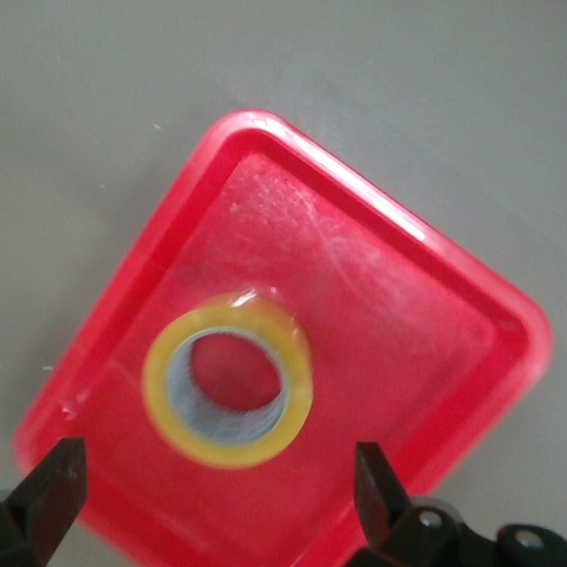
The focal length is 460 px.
Give me the depth of the tape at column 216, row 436. (in centimetres) Just the number. Answer: 30.8
Tell me the sideways offset of the tape relative to the end effector. (in centimetres) Just the number. Use signs: + is right. Answer: -1.3
How far are the tips of the gripper jaws from the plain red tray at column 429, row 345? (in centimetres) Just the number. Answer: 20.4
